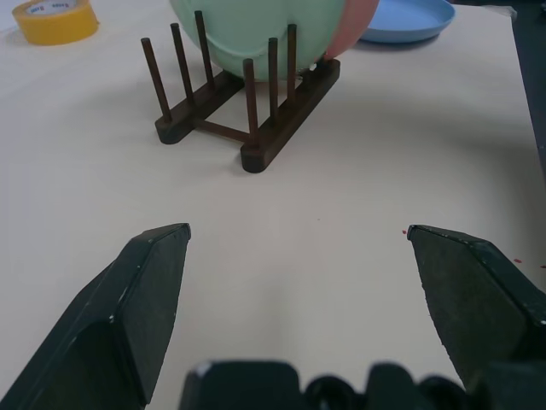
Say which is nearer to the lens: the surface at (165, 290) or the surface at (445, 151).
surface at (165, 290)
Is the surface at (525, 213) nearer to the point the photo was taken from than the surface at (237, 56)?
yes
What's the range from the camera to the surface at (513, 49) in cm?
42.7
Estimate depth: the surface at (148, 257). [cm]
7.2
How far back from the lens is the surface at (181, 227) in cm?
9.7
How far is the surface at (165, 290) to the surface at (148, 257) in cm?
1.2
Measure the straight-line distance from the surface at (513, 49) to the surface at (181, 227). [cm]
51.3
